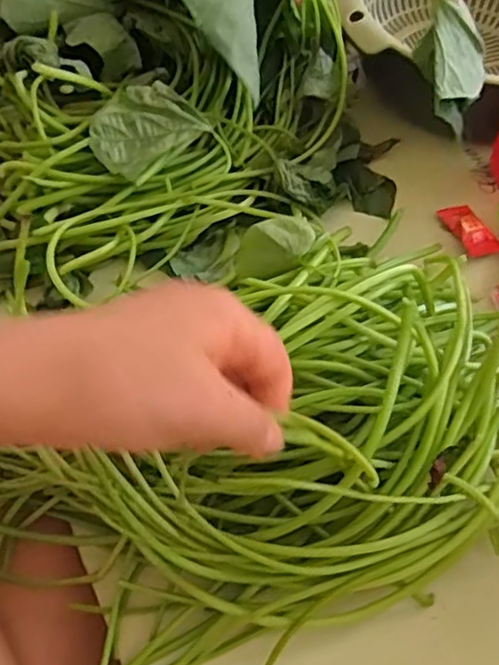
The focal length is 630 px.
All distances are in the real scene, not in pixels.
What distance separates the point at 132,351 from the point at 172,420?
2.7cm

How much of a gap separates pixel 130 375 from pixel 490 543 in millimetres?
251

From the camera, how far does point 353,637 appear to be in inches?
13.12

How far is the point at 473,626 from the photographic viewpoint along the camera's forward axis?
0.33m

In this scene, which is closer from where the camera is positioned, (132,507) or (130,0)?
(132,507)

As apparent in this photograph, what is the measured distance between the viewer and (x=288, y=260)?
38.0cm

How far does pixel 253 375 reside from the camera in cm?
27.1

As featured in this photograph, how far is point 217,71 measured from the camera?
1.607 ft

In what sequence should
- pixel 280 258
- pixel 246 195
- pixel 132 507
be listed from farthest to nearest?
pixel 246 195, pixel 280 258, pixel 132 507

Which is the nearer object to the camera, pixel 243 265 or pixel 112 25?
pixel 243 265

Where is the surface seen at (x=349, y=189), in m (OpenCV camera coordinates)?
(0.079, -0.112, 0.497)

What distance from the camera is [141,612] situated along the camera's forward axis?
0.34 metres

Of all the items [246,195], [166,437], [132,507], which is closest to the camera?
[166,437]

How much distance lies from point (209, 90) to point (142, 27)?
70 millimetres

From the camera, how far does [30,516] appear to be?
14.20 inches

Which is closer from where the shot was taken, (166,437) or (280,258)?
(166,437)

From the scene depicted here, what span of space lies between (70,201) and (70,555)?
0.23 metres

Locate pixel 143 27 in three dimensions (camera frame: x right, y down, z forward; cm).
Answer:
(-7.9, -22.9, 49.4)

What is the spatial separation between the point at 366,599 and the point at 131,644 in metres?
0.13

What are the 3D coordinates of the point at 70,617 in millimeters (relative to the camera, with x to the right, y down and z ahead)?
(-100, 159, 349)

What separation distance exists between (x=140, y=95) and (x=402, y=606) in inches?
14.38

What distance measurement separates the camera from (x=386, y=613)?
1.110 feet

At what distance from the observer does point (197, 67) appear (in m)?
0.49
